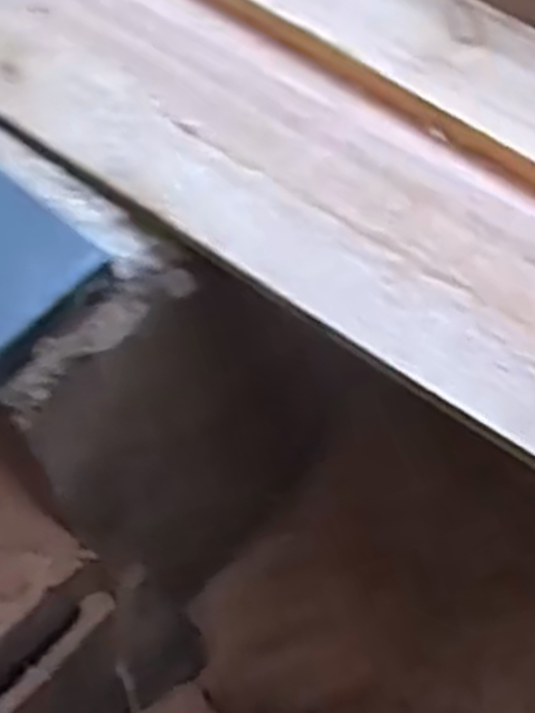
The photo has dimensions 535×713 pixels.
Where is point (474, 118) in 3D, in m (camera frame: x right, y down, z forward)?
(0.205, -0.235, 1.043)

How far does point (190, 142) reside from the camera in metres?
1.014

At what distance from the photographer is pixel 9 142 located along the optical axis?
103.5cm

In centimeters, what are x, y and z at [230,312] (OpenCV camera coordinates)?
(-4.9, -6.0, 146.9)

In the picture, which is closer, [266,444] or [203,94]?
[203,94]

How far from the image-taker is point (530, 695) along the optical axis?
1458mm

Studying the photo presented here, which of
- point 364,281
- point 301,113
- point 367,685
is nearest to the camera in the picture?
point 364,281

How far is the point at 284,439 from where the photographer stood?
152.7 centimetres

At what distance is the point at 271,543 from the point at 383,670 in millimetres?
237

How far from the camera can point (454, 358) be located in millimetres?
862

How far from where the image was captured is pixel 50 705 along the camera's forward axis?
1.228 metres

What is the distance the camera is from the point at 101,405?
3.439ft

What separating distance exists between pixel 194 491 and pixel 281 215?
0.638 meters

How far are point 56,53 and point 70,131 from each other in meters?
0.104

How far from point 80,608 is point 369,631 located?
1.557ft

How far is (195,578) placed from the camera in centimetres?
148.1

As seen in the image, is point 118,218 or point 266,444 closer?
point 118,218

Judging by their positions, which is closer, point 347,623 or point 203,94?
point 203,94

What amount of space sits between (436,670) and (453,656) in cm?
3.1

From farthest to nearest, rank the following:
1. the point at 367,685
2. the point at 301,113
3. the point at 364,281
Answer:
the point at 367,685 > the point at 301,113 > the point at 364,281

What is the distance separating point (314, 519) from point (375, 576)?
0.121m

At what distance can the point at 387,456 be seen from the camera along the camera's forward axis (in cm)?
154.7

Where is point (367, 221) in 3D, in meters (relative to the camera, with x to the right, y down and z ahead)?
(0.087, -0.117, 0.929)
